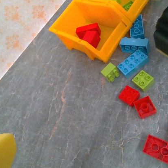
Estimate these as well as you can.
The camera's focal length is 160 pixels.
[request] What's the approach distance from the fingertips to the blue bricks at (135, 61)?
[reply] Approximately 10.6in.
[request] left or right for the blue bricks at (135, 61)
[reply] Right!
